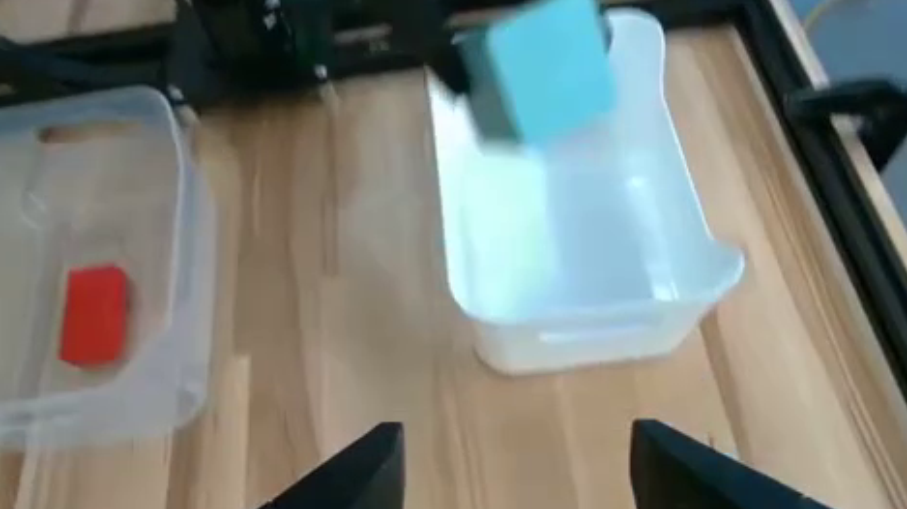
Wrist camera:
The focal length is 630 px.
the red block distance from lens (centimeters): 38.5
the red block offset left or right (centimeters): 24.2 left
